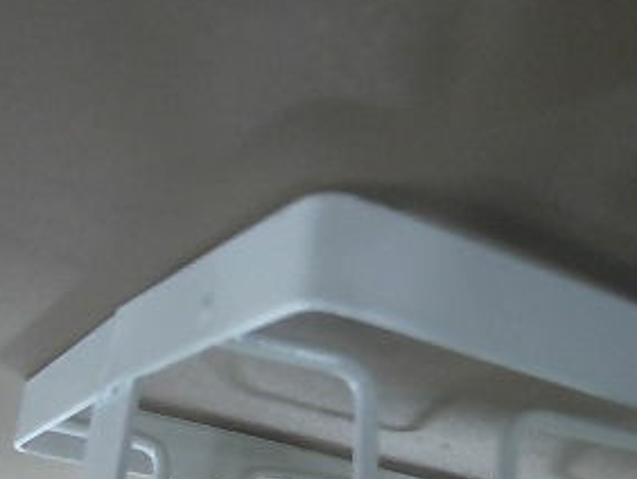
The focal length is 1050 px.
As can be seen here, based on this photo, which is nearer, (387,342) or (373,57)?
(373,57)

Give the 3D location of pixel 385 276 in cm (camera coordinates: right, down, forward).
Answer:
(0.8, 0.4, 12.1)

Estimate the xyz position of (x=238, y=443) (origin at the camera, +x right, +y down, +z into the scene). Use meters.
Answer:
(-0.019, 0.049, 0.249)

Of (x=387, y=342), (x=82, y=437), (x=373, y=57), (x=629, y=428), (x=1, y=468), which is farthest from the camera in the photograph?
(x=1, y=468)

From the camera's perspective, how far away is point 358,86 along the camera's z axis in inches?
4.14

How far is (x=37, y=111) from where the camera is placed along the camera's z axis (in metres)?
0.118

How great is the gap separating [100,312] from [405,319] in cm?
7.5

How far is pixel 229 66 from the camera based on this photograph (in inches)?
4.13

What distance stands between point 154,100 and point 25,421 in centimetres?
12.4

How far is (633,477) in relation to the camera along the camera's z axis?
24.2 centimetres

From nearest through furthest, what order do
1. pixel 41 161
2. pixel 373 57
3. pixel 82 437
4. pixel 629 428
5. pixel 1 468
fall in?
pixel 373 57 → pixel 41 161 → pixel 629 428 → pixel 82 437 → pixel 1 468

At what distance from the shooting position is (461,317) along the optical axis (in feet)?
0.413

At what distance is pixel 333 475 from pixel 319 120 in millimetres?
162

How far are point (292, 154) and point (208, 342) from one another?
0.032 meters

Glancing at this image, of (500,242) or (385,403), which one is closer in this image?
(500,242)

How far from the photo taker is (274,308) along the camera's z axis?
125 mm

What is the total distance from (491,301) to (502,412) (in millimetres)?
79

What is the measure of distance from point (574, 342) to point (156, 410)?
0.425 feet

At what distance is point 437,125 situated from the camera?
0.110 metres

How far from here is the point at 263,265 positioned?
0.130 m

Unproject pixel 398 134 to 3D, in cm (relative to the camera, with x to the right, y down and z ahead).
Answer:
(0.8, -1.1, 11.2)

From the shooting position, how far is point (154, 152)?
0.123 metres

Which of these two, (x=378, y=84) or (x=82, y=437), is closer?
(x=378, y=84)
